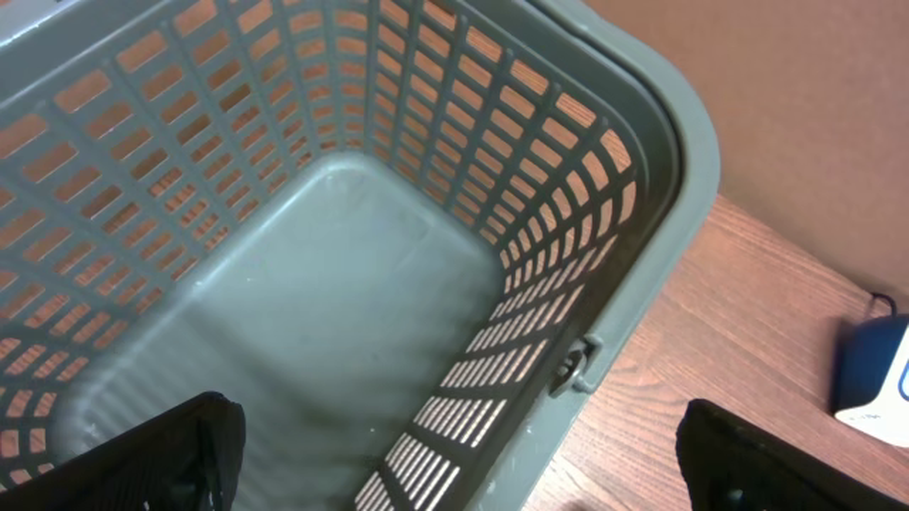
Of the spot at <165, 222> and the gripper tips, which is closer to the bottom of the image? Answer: The gripper tips.
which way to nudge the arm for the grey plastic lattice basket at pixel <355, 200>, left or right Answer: Left.
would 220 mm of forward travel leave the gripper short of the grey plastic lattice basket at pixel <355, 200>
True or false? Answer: True.
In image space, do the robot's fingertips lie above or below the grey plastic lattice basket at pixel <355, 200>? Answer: Below.
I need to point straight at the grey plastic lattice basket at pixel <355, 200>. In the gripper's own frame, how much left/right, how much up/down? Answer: 102 mm left / 83 mm down.
